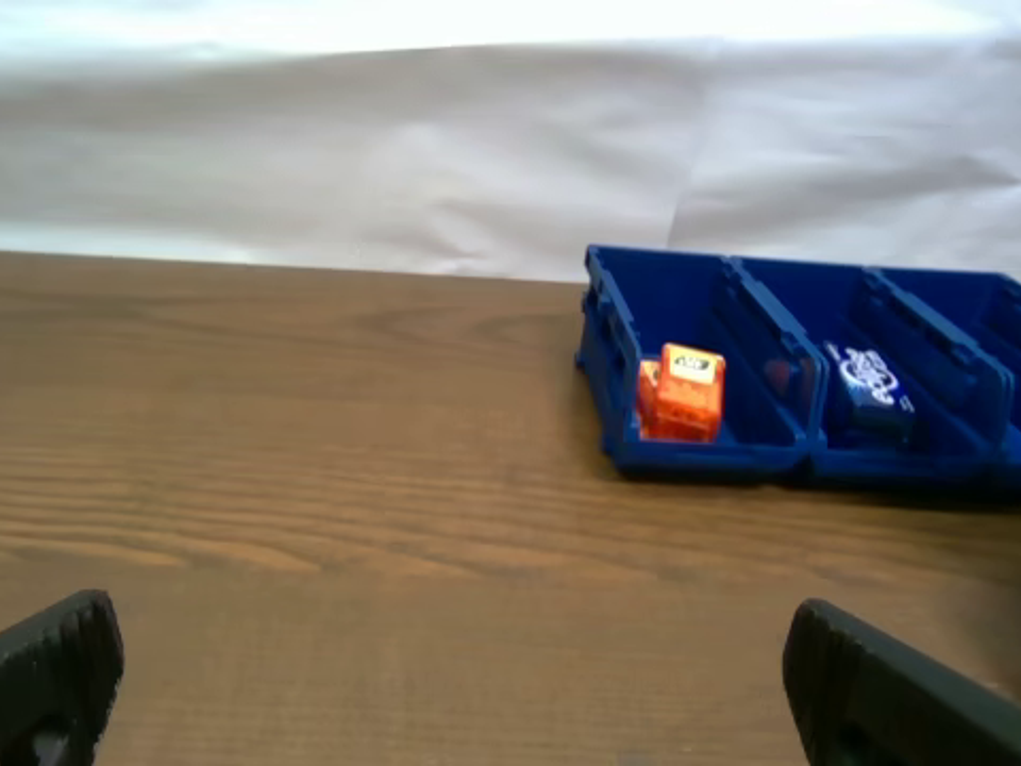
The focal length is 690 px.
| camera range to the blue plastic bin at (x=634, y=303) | 494 mm. |
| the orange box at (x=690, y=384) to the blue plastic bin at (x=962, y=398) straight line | 149 mm. |
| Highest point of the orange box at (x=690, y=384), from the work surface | 56 mm. |
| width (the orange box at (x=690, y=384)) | 37 mm. |
